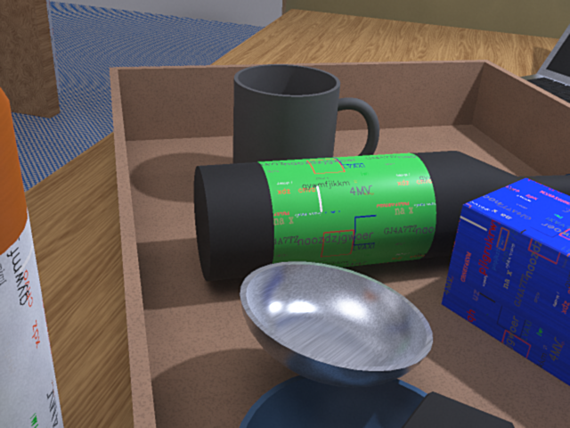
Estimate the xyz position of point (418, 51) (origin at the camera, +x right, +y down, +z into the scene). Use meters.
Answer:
(0.213, -0.260, 1.007)

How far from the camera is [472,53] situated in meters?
1.016

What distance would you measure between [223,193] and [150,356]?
0.104m

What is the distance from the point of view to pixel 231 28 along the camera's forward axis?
478.5cm

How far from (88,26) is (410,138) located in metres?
4.419

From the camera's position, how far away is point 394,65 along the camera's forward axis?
25.80 inches

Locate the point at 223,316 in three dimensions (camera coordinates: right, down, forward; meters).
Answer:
(-0.038, 0.064, 0.390)

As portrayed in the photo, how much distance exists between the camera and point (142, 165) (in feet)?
1.884

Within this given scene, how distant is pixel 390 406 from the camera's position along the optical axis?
0.306 meters

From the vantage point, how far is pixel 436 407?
26.7 centimetres

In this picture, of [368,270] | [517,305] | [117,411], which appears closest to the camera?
[117,411]

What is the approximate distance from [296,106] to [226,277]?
14.8cm

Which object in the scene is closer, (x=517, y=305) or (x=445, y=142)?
(x=517, y=305)

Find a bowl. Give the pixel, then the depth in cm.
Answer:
(334, 324), 33.9 cm

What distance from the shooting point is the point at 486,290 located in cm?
38.0

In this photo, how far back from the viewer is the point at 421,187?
16.29 inches

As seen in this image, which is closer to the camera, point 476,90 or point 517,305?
point 517,305

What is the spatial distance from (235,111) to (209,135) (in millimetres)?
139
